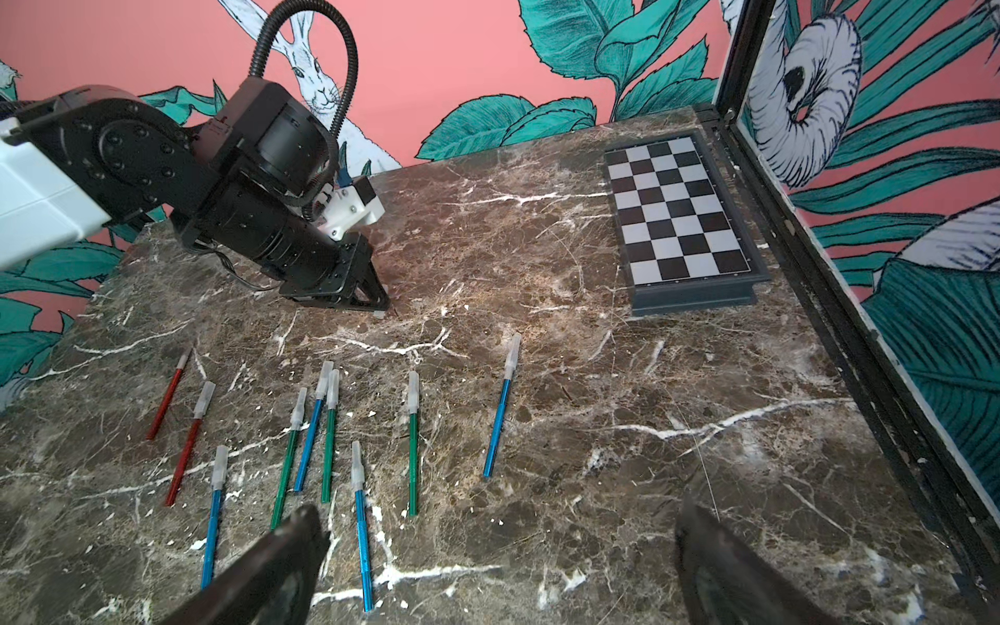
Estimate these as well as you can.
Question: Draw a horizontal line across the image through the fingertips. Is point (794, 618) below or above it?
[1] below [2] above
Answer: [1]

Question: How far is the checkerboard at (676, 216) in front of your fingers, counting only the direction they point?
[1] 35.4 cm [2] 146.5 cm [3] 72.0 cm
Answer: [1]

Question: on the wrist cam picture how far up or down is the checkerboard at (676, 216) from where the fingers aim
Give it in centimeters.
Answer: up: 0.8 cm

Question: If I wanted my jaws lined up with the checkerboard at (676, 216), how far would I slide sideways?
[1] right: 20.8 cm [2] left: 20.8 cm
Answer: [1]

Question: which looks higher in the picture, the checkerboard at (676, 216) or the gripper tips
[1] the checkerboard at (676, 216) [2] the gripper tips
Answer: [1]

